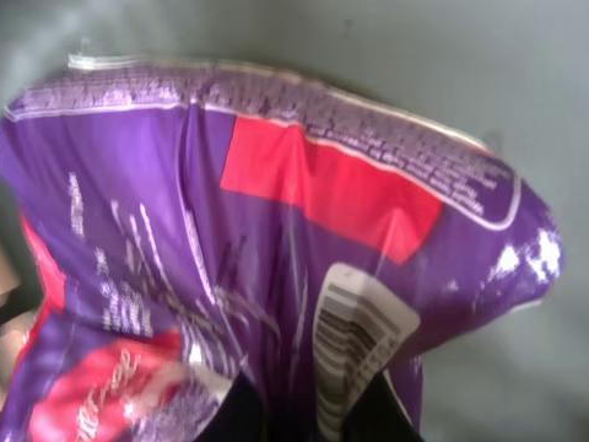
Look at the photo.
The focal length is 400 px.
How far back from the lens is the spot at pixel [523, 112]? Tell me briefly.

I'd estimate 13.5 cm.

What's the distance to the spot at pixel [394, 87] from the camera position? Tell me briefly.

The camera is 14.1 cm from the spot at pixel [394, 87].

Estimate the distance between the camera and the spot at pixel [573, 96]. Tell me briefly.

It's roughly 13.2 cm from the lens.

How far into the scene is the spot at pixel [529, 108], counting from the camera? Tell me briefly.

The spot at pixel [529, 108] sits about 13.5 cm away.

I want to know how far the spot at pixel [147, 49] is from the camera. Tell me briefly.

About 15.2 cm.

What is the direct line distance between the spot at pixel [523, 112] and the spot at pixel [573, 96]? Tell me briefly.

approx 1.6 cm

